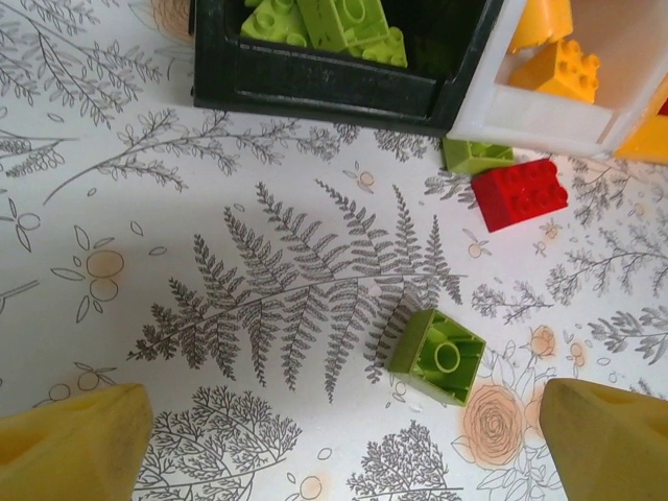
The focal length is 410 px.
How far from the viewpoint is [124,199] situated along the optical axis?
165 millimetres

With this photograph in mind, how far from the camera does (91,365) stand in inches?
5.80

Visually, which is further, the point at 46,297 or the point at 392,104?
the point at 392,104

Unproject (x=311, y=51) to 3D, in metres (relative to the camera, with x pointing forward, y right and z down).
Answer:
(0.162, -0.010, -0.080)

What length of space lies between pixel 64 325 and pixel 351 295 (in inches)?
4.56

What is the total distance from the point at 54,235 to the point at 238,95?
8.8 centimetres

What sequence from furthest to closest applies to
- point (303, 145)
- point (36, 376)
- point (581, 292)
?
point (581, 292) > point (303, 145) > point (36, 376)

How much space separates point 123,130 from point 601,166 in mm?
304

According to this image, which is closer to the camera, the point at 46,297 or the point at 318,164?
the point at 46,297

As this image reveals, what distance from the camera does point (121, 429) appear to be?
8.2cm

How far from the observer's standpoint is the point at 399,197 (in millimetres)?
216

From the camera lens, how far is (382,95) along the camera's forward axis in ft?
0.590

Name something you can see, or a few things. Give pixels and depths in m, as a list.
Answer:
- green lego [438, 356]: 0.186 m
- red lego [520, 193]: 0.223 m

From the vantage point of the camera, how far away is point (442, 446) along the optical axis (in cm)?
19.2

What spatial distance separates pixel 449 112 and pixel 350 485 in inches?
6.84

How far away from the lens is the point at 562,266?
0.250 meters

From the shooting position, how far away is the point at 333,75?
0.169 metres

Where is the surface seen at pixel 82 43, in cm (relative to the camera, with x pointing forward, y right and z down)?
(17.3, -10.9, -8.9)
